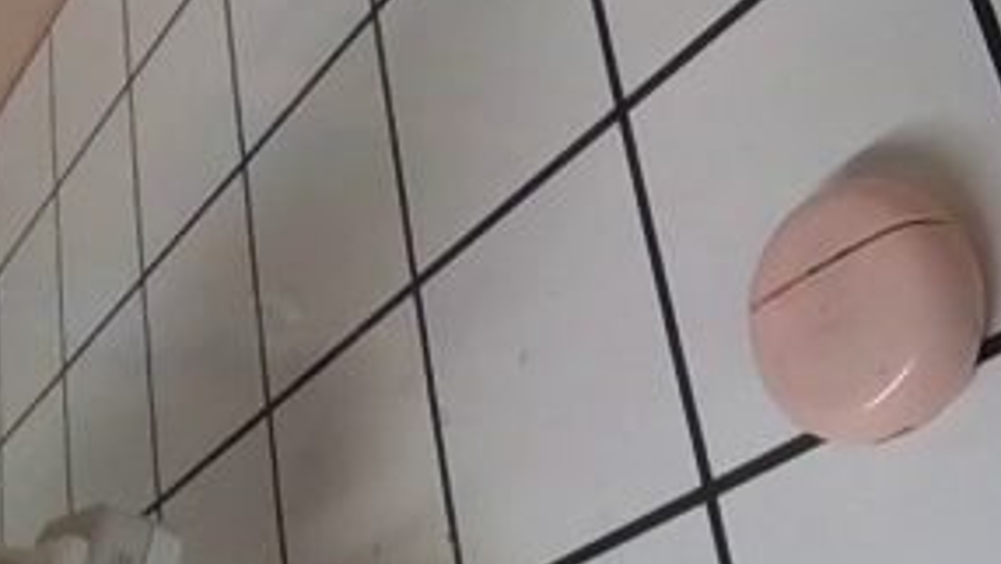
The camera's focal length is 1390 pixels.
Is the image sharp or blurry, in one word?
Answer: Blurry
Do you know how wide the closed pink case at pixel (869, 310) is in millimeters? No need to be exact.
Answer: 47 mm.
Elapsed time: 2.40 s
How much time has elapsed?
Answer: The elapsed time is 2.40 s.
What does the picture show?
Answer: A rounded pink case sits on a white surface with black grid lines, with a pale object partly visible at the bottom left corner.
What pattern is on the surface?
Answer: Black grid lines on white
